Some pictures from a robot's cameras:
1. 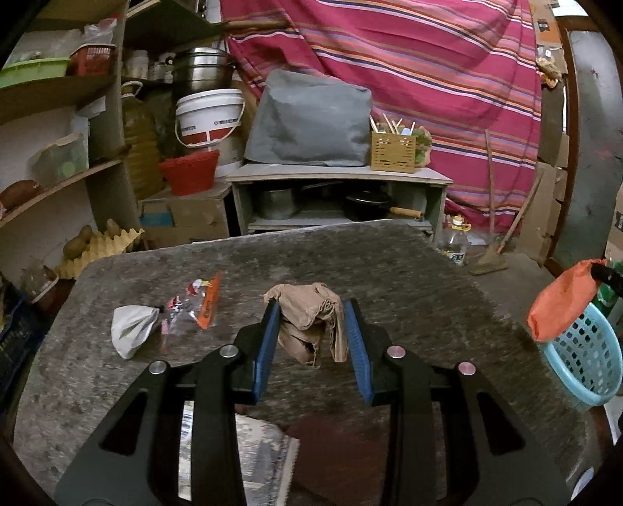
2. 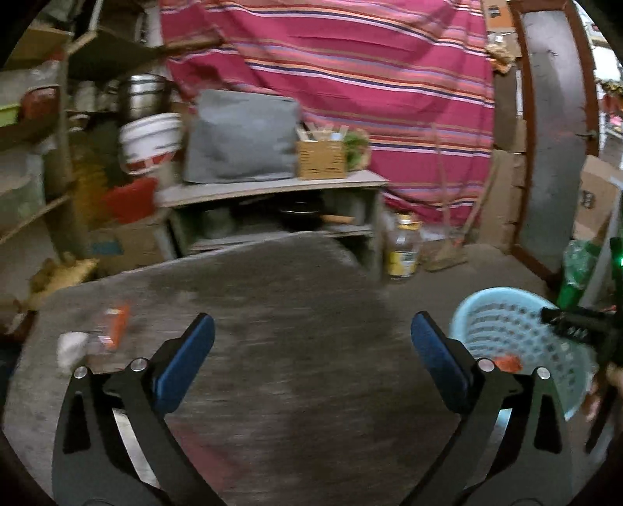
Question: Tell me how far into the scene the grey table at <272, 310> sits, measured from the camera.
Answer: 31.4 centimeters.

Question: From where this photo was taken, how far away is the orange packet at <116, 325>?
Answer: 22.4 centimeters.

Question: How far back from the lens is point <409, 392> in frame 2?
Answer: 18.9 centimeters.

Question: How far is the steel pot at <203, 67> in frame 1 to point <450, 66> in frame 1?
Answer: 115.0 centimeters.

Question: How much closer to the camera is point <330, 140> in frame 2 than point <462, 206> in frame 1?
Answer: 41.4 centimeters.

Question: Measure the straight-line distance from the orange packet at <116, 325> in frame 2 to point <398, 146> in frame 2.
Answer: 127.8 centimeters.

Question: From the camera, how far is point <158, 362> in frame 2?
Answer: 6.6 centimeters.

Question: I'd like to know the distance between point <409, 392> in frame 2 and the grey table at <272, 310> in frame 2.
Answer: 20.0 centimeters.

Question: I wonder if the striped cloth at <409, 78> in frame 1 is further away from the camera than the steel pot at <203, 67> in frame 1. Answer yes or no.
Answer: Yes.

